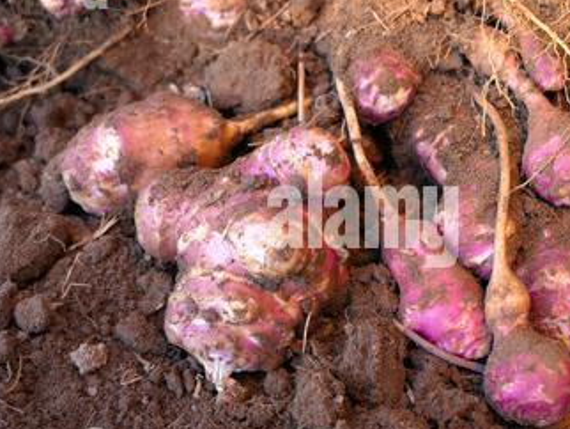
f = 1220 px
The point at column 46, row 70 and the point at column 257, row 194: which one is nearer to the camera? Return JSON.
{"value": "point at column 257, row 194"}
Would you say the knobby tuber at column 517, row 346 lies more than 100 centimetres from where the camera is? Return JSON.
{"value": false}
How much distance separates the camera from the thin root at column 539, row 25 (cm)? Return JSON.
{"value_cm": 65}
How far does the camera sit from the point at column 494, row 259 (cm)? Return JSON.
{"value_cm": 61}
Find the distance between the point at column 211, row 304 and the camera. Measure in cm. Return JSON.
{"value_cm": 60}
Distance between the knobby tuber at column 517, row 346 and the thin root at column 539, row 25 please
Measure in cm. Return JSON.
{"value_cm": 18}
